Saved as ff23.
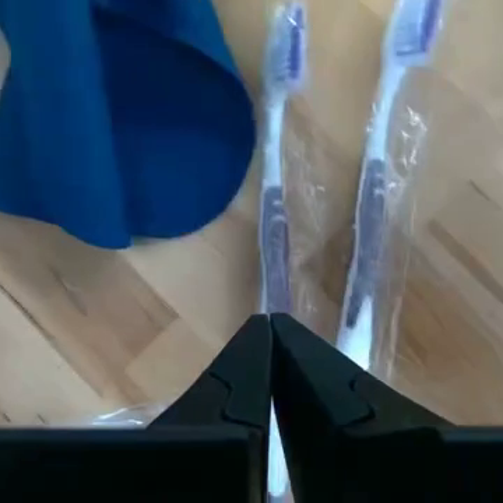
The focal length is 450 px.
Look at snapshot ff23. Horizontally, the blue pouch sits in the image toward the left.
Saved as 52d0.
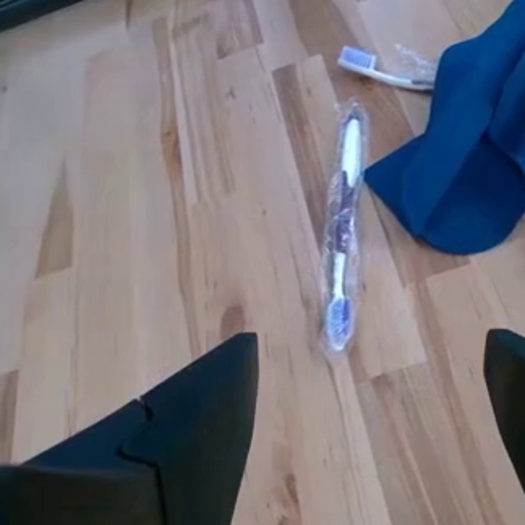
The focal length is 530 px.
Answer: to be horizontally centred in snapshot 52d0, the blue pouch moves left.
